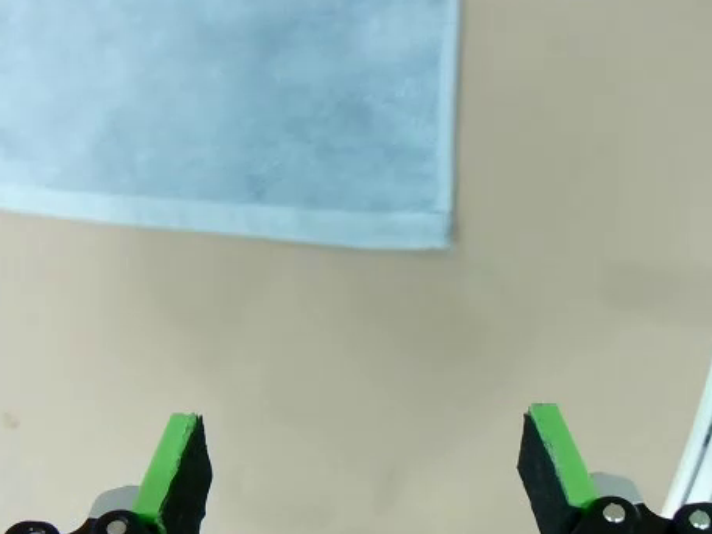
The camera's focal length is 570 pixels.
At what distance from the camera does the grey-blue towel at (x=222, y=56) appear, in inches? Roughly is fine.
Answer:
11
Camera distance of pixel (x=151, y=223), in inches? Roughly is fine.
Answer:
13
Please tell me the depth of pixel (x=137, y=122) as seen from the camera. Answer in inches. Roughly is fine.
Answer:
12
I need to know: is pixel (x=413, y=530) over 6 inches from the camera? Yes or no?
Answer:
Yes
